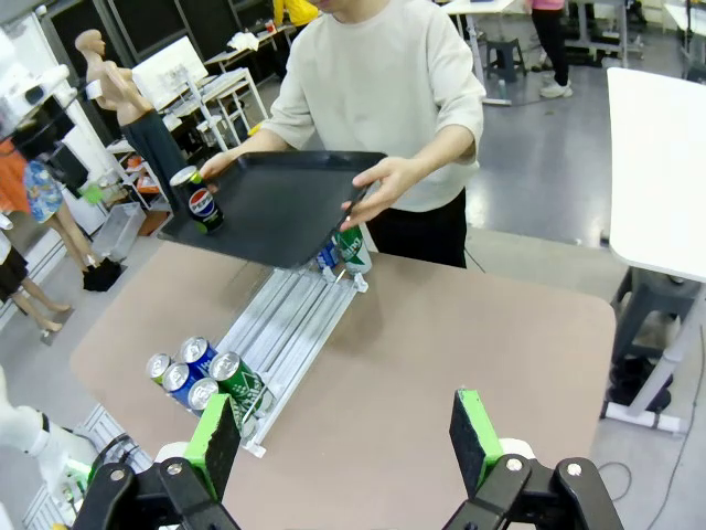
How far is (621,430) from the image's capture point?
1210 mm

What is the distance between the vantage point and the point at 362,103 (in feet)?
2.485

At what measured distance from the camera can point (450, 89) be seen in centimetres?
67.3

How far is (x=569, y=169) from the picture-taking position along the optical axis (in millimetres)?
2246

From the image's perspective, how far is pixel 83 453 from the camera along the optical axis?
30.71 inches

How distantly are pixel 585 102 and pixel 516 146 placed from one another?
3.292ft

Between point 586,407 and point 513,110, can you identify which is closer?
point 586,407

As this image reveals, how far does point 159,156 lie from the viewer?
7.335 ft

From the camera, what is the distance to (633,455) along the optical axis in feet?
3.697

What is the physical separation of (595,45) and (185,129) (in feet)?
13.235

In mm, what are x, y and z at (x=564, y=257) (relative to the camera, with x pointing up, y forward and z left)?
(75, 1805, -1050)

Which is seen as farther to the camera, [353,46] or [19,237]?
[19,237]

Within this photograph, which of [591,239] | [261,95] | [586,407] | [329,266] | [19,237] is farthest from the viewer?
[261,95]

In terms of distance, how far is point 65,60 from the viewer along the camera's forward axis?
2.958 metres

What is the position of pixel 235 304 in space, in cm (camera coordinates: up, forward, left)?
(-6.9, 85.5, 26.0)

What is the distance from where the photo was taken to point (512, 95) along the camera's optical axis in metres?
3.083

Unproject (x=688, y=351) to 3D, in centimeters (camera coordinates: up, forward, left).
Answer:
(-34.1, 127.0, -145.5)

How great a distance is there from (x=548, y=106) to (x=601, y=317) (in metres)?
2.920

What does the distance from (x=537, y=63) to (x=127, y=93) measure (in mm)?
3698

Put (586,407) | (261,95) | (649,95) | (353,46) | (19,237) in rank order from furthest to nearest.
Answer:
(261,95) → (19,237) → (649,95) → (353,46) → (586,407)

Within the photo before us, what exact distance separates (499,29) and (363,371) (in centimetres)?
402.6

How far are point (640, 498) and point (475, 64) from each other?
3.103 meters

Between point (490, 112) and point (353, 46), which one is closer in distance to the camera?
point (353, 46)
